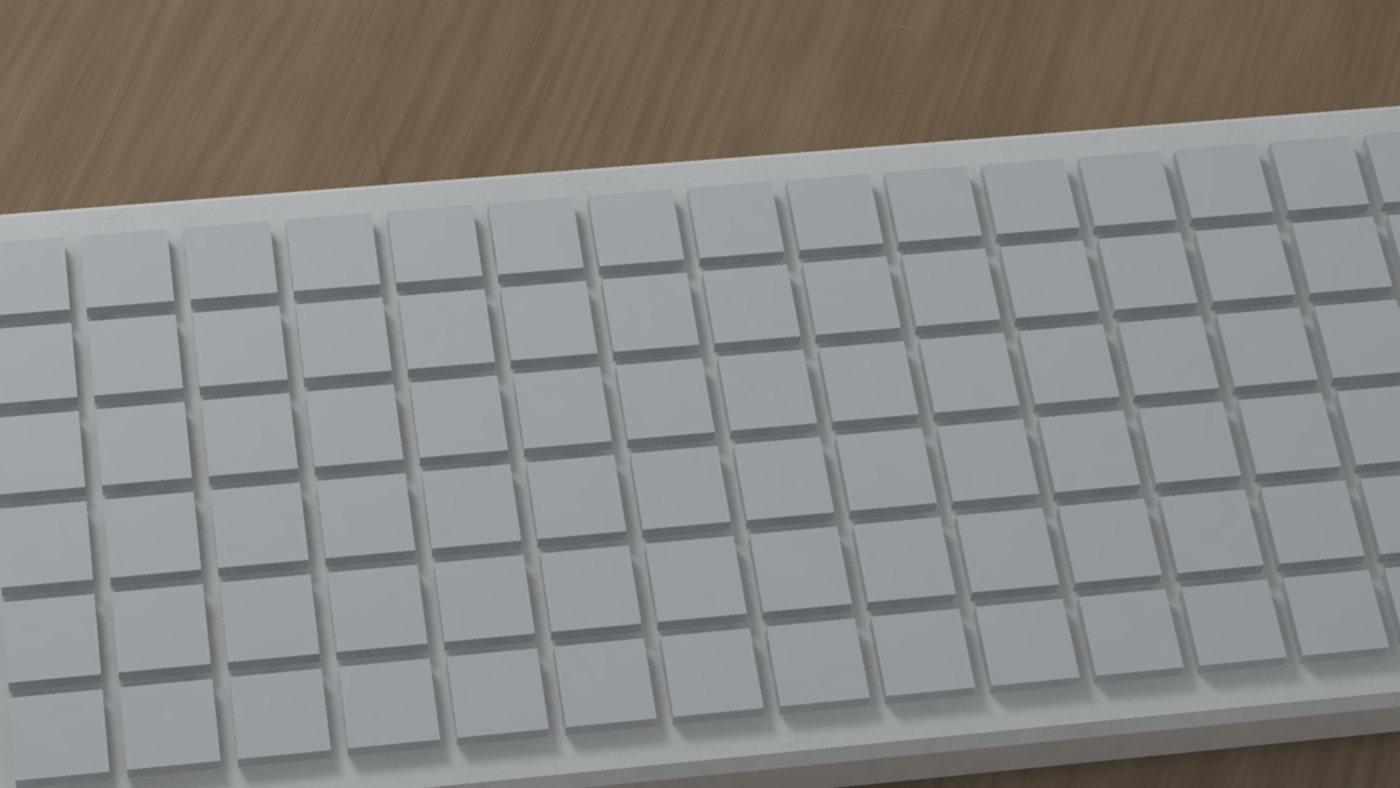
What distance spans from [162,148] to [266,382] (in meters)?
0.069

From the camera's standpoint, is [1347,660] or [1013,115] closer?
[1347,660]

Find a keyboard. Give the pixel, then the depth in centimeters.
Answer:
[711, 467], 76.2 centimeters

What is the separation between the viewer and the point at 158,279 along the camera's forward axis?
0.774 meters

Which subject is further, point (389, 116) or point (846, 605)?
point (389, 116)

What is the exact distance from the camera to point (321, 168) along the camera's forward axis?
0.811 metres

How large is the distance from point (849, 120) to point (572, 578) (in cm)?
12.8

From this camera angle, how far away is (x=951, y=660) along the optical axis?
2.444 feet

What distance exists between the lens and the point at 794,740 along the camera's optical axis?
73.7cm

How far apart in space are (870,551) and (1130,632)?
0.049m

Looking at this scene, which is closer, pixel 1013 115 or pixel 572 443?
pixel 572 443

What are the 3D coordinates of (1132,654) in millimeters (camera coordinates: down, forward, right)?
(46, 748, 77)

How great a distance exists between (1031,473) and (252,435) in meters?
0.142

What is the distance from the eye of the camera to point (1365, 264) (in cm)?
79.7

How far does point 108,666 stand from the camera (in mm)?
734

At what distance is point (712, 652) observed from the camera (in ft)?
2.434

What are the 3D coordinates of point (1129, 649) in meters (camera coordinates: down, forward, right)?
(0.046, 0.749, 0.077)

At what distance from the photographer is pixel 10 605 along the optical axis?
736 mm
